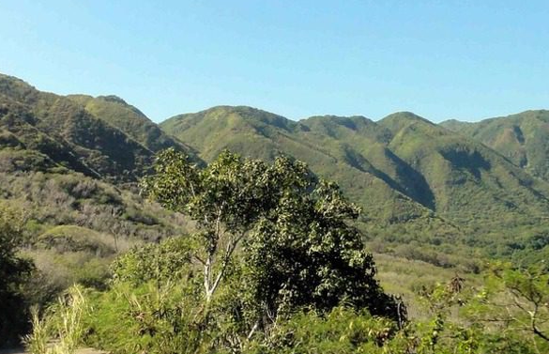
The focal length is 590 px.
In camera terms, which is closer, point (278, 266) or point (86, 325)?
point (86, 325)

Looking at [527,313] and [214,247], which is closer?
[527,313]

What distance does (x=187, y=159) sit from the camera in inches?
669

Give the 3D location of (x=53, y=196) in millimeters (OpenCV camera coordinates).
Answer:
(-26501, 2363, 70648)

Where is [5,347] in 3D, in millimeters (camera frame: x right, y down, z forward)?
(-16099, 10208, 35467)

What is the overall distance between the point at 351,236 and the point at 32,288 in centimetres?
2978

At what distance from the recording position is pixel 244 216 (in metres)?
16.9

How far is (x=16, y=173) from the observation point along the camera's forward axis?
245 feet

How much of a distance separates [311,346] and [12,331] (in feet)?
110

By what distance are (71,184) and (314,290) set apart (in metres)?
67.3

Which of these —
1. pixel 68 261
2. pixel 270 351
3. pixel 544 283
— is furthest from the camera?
pixel 68 261

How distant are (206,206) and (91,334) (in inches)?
184

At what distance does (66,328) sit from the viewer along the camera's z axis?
1145cm

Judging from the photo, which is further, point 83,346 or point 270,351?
point 83,346

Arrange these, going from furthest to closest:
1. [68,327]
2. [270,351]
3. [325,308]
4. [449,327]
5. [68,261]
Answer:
[68,261], [325,308], [68,327], [270,351], [449,327]

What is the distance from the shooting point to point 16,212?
1561 inches

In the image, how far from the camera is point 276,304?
16769 mm

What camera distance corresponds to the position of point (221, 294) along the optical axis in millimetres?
15796

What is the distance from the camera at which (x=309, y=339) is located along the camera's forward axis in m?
9.62

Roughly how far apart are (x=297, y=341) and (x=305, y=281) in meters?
6.60

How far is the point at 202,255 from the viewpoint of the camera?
17478mm

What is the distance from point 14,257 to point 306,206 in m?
27.6

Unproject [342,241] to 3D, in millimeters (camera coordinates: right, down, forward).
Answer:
(1939, 1860, 17041)
